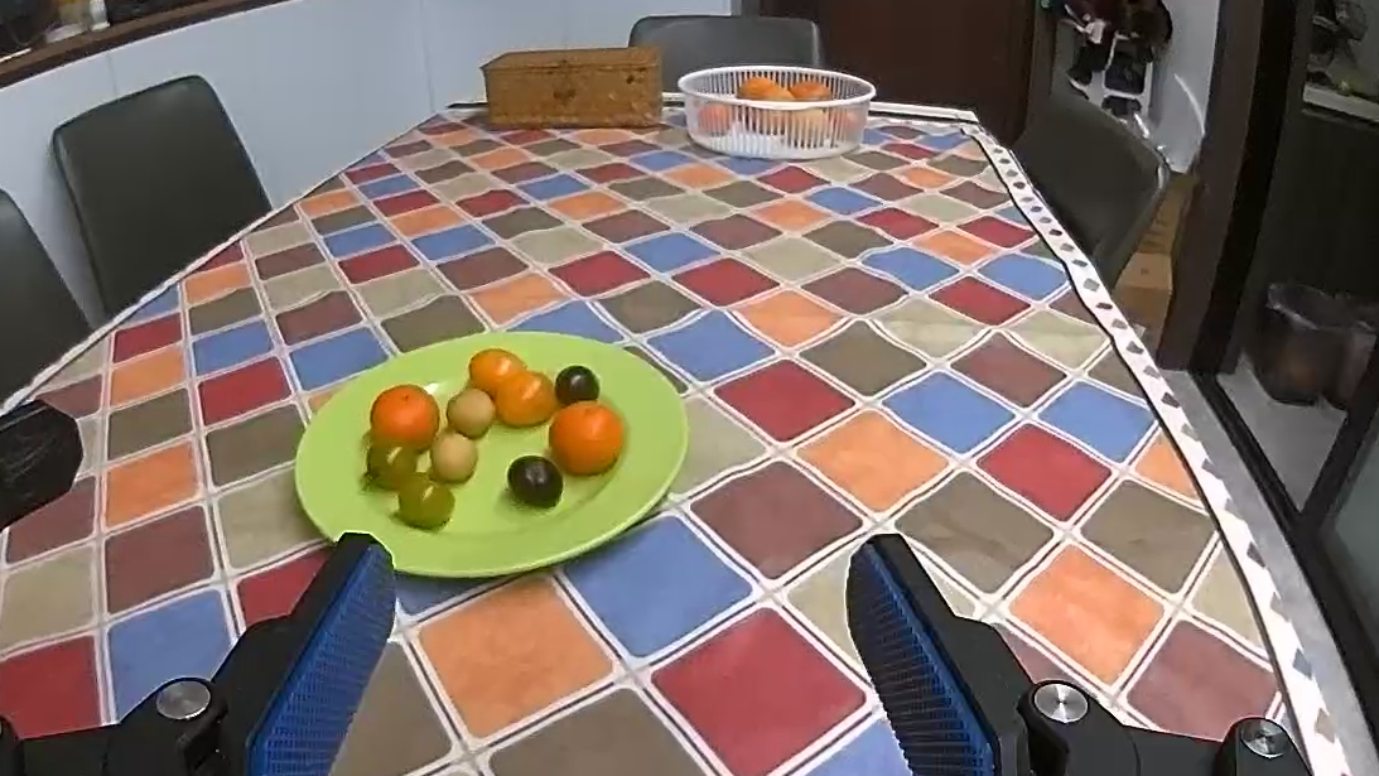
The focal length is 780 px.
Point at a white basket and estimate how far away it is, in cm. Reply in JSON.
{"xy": [777, 112], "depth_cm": 86.7}
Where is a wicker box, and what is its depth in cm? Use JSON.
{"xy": [573, 87], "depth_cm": 106.1}
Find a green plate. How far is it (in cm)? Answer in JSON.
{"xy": [636, 472], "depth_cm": 39.3}
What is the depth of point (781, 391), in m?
0.480
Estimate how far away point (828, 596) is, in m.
0.331
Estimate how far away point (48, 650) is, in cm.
29.1
